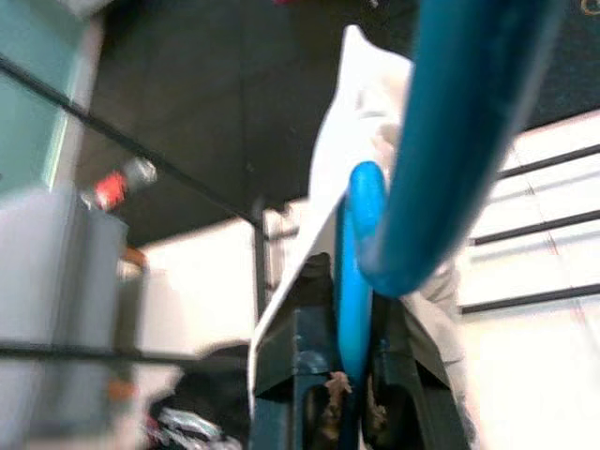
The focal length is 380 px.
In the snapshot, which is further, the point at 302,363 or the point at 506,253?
the point at 506,253

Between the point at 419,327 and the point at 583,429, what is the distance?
702mm

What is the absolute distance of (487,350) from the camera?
0.66 metres

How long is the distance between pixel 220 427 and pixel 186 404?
10.9cm

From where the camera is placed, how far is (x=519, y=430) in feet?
1.97

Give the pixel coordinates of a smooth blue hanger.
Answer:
(353,282)

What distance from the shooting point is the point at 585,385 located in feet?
1.92

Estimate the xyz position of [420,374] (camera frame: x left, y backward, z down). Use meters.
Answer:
(-0.022, -0.068, 0.028)

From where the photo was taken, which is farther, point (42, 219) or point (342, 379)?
point (42, 219)

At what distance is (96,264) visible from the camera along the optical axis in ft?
2.86

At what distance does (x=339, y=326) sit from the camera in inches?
2.69

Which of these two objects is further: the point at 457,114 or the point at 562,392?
the point at 562,392

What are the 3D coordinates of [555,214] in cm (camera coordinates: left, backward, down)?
(-46.5, -68.4, -1.3)

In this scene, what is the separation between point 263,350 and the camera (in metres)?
0.07

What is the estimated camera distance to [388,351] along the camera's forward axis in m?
0.07

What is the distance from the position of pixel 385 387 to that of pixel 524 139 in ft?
2.73

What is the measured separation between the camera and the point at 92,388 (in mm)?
797

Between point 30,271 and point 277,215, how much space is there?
536 mm
